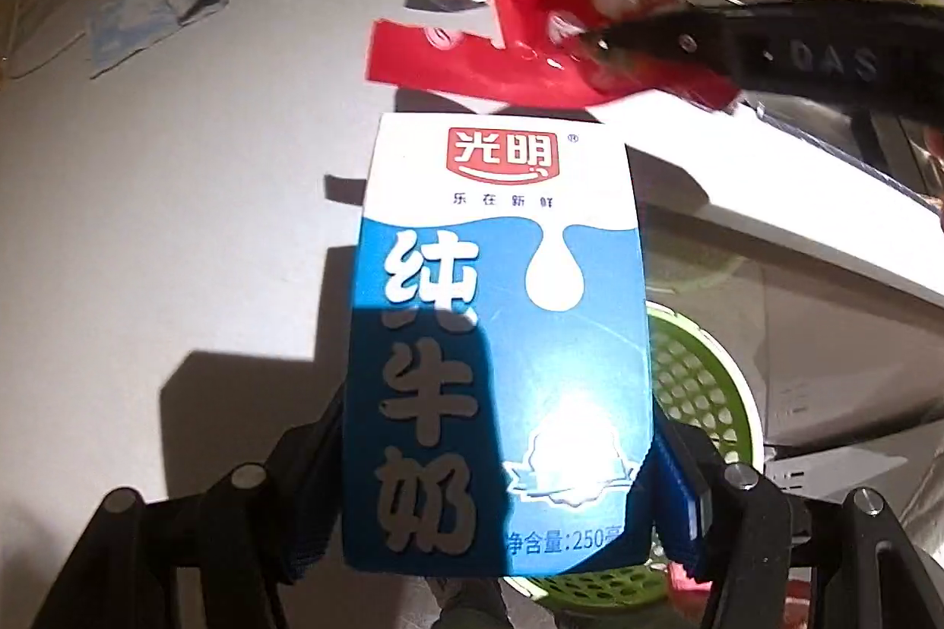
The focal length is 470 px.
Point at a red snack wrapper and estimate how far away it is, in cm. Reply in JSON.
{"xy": [548, 0], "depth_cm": 13.3}
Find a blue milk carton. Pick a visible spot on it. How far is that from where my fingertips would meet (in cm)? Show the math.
Where the fingertips would meet: pixel (489, 398), depth ≈ 13.1 cm
Blue milk carton: pixel (498, 397), depth ≈ 8.9 cm
Ahead = object depth - fingertip depth = 8.9 - 13.1 = -4.2 cm
Right of the fingertips ≈ 0.2 cm
Down from the fingertips ≈ -1.1 cm
Total distance = √(ahead² + right² + down²) = √((-4.2)² + 0.2² + (-1.1)²) = 4.3 cm
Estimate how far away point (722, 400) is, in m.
0.39
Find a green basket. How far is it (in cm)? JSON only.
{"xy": [700, 387], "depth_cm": 40.7}
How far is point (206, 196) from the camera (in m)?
0.21
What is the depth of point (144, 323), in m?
0.18
